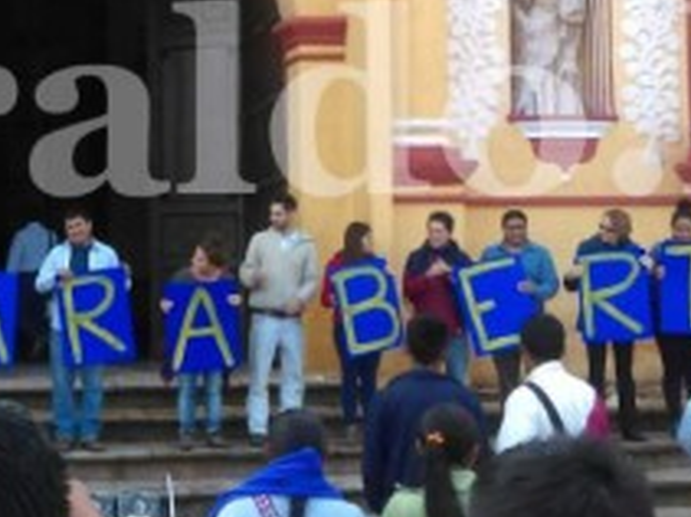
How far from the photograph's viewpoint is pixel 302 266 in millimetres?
11899

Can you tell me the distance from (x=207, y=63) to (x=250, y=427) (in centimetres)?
453

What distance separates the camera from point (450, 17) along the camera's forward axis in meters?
13.6

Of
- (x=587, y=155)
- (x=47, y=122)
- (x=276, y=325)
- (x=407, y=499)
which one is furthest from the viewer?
(x=47, y=122)

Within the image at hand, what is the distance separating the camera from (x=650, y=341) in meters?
13.8

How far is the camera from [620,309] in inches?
480

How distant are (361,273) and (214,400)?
130 cm

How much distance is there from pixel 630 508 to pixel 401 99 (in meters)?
10.8

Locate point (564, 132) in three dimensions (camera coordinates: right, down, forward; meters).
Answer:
(1.67, -0.98, 13.85)

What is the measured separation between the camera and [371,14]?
13200mm

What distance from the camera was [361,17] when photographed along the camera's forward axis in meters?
13.3

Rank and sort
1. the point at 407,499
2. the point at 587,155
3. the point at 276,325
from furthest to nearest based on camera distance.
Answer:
the point at 587,155 > the point at 276,325 > the point at 407,499

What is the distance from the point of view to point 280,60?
14.1 meters

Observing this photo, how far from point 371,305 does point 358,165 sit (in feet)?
6.13

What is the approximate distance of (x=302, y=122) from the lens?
1351 centimetres

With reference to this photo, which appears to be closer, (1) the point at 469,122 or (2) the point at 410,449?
(2) the point at 410,449

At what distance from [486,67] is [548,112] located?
622mm

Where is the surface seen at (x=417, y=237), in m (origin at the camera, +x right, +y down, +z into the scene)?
(0.53, -0.16, 13.24)

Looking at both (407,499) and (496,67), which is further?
(496,67)

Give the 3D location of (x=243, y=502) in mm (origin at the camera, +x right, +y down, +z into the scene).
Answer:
(-293, 701, 5093)

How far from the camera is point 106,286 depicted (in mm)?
11566

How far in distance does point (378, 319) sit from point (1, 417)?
9781 millimetres

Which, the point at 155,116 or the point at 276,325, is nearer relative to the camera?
the point at 276,325
